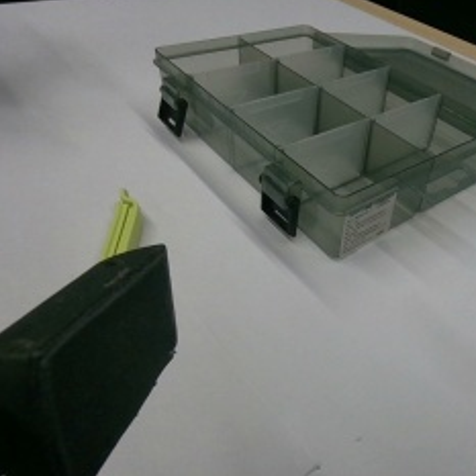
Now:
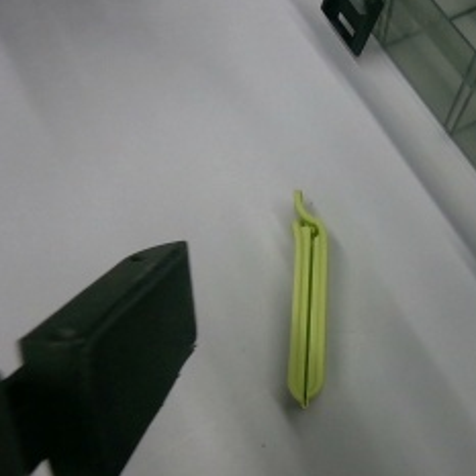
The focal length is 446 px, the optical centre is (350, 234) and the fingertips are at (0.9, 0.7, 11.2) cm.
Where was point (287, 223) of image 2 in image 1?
[116, 212]
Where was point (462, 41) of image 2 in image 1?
[219, 104]
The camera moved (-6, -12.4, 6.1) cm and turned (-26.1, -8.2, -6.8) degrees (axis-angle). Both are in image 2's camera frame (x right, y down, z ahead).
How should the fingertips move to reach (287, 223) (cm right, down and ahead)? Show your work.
In image 1: (116, 212)
Lens distortion: small
With the camera's turn undone = (116, 212) rotated by (26.1, 8.2, 6.8) degrees = (182, -31)
Parallax in y = -31 − 223 = -254 px
Pixels from centre = -31 − 234 = -265 px
Depth = (focal length × move down − pixels from centre × move ahead) / parallax = (446 × (-12.4) − (-265) × 6.1) / (-254) = (-5530.4 − (-1616.5)) / (-254) = -3913.9 / (-254) = 15.4 cm
Right of the camera = (x − centre x) × depth / focal length = (287 − 350) × 15.4 / 446 = -2.2 cm
Down from the camera = (y − centre y) × depth / focal length = (223 − 234) × 15.4 / 446 = -0.4 cm
Offset = (right, down, depth) − fingertips = (-2.2, -0.4, 15.4) − (0.9, 0.7, 11.2) = (-3.1, -1.1, 4.2) cm
If I closed now, would that point be between the fingertips? no
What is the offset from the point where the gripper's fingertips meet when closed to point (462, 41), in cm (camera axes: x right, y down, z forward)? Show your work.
In image 1: (219, 104)
Lens distortion: small
With the camera's turn undone = (219, 104) rotated by (26.1, 8.2, 6.8) degrees = (293, -179)
Parallax in y = -179 − 41 = -220 px
Pixels from centre = -179 − 234 = -413 px
Depth = (focal length × move down − pixels from centre × move ahead) / parallax = (446 × (-12.4) − (-413) × 6.1) / (-220) = (-5530.4 − (-2519.3)) / (-220) = -3011.1 / (-220) = 13.7 cm
Right of the camera = (x − centre x) × depth / focal length = (462 − 350) × 13.7 / 446 = 3.4 cm
Down from the camera = (y − centre y) × depth / focal length = (41 − 234) × 13.7 / 446 = -5.9 cm
Offset = (right, down, depth) − fingertips = (3.4, -5.9, 13.7) − (0.9, 0.7, 11.2) = (2.5, -6.6, 2.5) cm
If I closed now, would that point be between the fingertips? no
